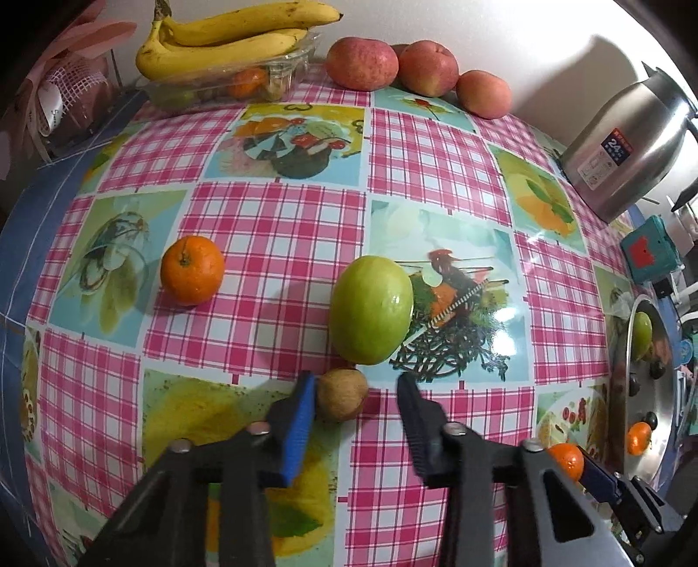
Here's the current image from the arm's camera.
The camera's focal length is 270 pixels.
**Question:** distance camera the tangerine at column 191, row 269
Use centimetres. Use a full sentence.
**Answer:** Looking through the camera, the tangerine at column 191, row 269 is about 11.1 centimetres away.

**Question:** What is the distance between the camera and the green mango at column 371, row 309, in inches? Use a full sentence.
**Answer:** The green mango at column 371, row 309 lies at roughly 4.3 inches from the camera.

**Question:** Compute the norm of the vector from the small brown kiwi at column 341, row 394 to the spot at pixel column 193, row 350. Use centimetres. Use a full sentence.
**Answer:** As the crow flies, the small brown kiwi at column 341, row 394 to the spot at pixel column 193, row 350 is 8.3 centimetres.

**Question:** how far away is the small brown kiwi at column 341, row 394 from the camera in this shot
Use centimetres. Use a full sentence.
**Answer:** The camera is separated from the small brown kiwi at column 341, row 394 by 11.1 centimetres.

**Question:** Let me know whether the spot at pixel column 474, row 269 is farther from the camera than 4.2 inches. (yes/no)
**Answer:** Yes

